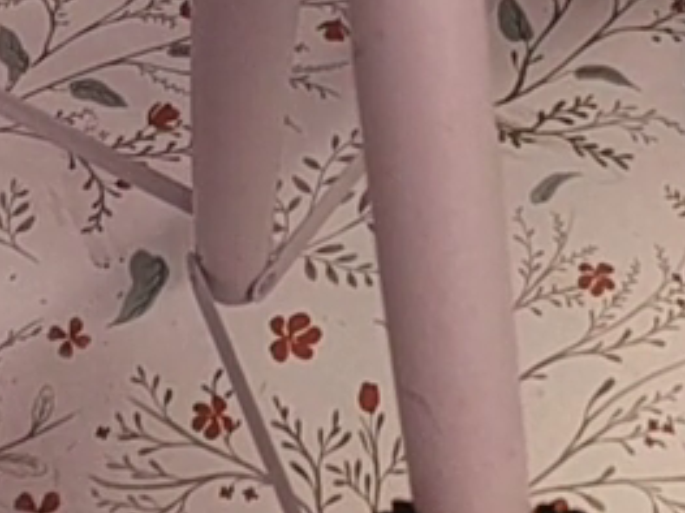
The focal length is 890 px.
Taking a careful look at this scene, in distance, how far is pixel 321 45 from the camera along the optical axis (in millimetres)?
333

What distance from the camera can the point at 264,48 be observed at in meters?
0.148

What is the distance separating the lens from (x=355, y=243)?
0.292 m

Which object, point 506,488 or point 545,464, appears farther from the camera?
point 545,464

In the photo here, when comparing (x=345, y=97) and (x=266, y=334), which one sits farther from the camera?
(x=345, y=97)

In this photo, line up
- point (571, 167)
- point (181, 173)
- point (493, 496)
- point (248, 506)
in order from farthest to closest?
point (571, 167) > point (181, 173) > point (248, 506) > point (493, 496)

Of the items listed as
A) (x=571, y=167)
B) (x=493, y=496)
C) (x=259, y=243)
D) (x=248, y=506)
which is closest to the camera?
(x=493, y=496)

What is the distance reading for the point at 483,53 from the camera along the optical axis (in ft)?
0.258

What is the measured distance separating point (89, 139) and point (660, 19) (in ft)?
0.811

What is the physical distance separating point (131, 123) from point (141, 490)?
0.127 m

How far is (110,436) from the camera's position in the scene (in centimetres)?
25.0

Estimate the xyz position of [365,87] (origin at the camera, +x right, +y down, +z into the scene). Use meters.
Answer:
(0.002, -0.015, 0.080)

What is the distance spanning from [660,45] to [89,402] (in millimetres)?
270

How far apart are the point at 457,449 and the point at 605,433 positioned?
0.196 metres

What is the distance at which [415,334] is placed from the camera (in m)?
0.085

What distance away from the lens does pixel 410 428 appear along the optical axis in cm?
8.9

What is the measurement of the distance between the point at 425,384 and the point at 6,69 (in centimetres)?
27.0

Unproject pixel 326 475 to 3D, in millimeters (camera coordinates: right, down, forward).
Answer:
(-5, 63, 252)

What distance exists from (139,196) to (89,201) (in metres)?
0.017

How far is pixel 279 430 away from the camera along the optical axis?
0.257 metres

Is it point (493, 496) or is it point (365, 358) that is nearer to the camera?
point (493, 496)

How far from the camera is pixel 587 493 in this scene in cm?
25.6

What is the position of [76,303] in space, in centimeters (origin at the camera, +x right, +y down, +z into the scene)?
(-8.2, 1.6, 26.8)
